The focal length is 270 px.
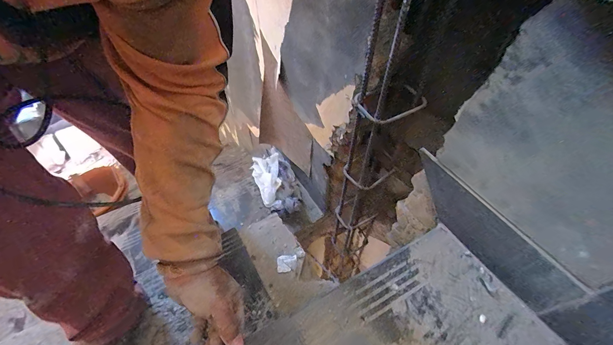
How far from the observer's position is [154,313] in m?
0.557

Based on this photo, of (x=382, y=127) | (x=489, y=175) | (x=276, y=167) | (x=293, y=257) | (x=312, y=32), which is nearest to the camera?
(x=489, y=175)

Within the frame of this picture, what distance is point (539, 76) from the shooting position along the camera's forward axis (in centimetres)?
25.7

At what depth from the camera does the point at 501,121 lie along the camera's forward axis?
12.65 inches

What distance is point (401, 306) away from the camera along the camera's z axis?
383 millimetres

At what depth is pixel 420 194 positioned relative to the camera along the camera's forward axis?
52.0 centimetres

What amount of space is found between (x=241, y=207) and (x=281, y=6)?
0.616m

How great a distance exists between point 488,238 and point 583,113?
0.204 metres

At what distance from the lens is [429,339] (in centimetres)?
35.7

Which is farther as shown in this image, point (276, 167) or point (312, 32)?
point (276, 167)

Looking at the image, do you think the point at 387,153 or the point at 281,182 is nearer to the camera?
the point at 387,153

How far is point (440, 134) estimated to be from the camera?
1.294 ft

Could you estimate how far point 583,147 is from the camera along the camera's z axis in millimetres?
277

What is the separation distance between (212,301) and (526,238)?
0.392 meters

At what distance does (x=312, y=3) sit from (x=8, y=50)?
44.2 cm

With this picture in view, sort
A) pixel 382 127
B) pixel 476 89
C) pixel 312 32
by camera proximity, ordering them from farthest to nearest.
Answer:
pixel 312 32, pixel 382 127, pixel 476 89

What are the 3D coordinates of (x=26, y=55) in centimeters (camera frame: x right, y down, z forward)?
(-27.7, -11.6, 27.0)

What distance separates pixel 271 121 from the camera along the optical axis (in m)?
0.926

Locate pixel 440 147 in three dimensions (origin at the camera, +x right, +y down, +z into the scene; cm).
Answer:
(19.8, -3.8, 40.3)

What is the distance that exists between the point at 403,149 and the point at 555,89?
9.16 inches

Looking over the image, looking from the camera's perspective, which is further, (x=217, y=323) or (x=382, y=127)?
(x=382, y=127)

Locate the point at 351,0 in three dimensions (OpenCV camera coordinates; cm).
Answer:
(6.8, -25.9, 41.2)

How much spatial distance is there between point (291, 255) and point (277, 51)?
517 mm
